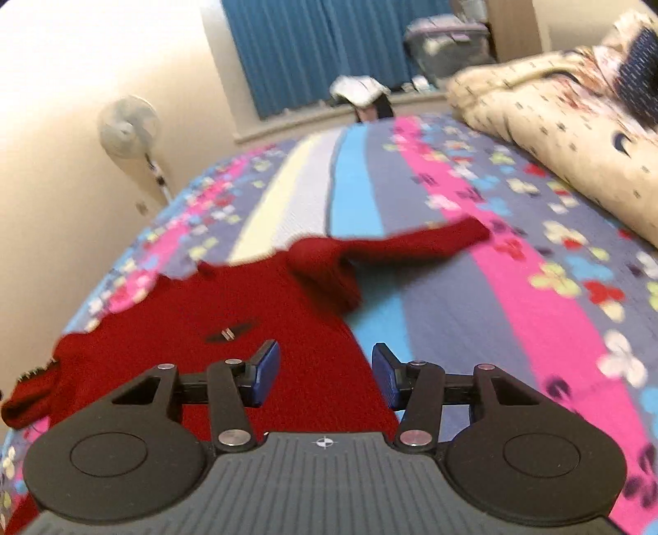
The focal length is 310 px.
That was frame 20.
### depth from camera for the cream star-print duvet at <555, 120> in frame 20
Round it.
I'd estimate 52 cm.

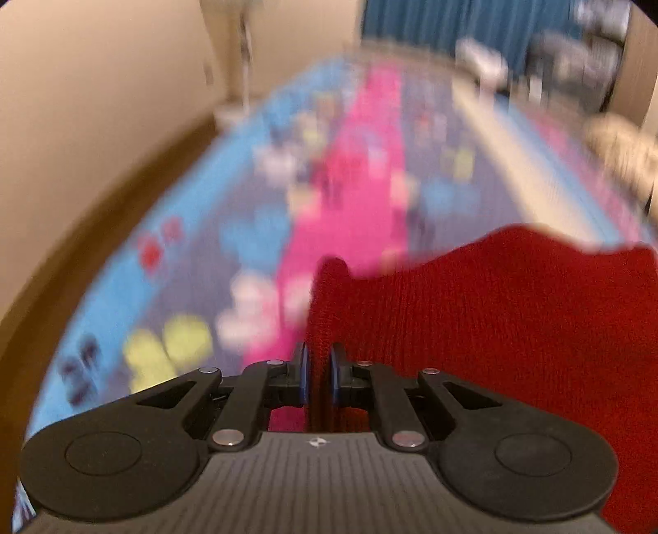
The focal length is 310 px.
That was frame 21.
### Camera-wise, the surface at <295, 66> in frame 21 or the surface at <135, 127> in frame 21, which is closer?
The surface at <135, 127> in frame 21 is the nearer one.

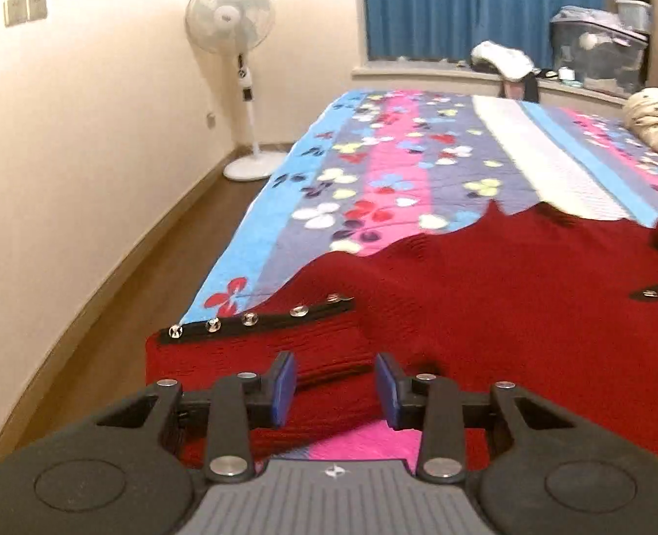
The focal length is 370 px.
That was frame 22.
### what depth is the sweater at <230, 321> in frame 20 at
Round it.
Looks like 41 cm.

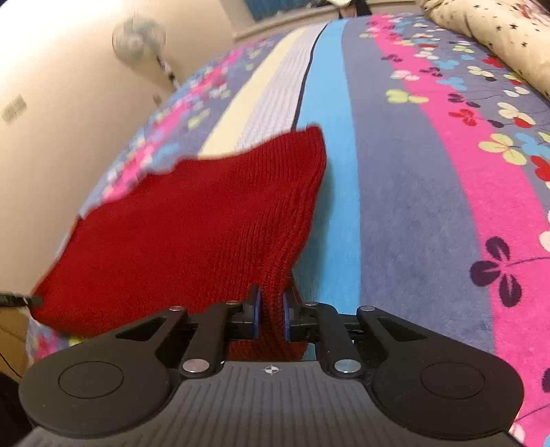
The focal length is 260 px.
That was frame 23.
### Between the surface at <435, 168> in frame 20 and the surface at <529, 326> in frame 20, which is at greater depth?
The surface at <435, 168> in frame 20 is farther.

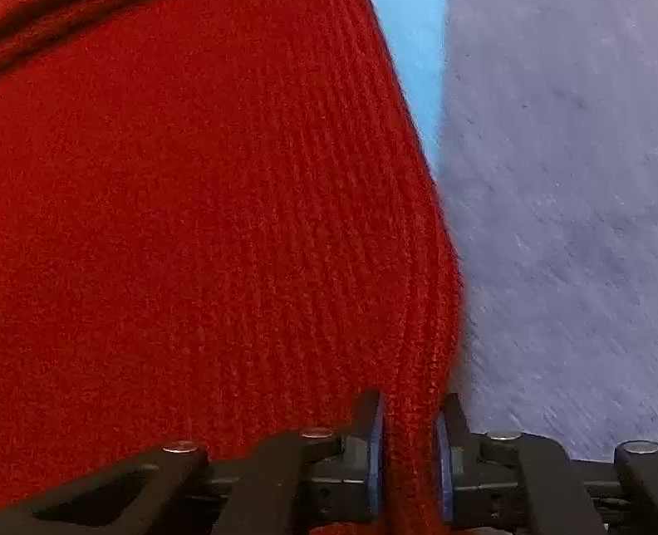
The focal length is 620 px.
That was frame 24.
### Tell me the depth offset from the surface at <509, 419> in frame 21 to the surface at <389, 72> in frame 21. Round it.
95 cm behind.

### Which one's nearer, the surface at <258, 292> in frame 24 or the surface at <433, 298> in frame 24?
The nearer one is the surface at <433, 298> in frame 24.

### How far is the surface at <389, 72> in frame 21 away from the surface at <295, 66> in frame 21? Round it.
About 92 cm.

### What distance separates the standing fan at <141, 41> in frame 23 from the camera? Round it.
It's about 135 cm away.

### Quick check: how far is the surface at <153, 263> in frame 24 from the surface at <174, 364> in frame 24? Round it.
It's about 6 cm.

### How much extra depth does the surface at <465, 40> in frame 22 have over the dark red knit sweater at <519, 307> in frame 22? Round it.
176 cm more distance.

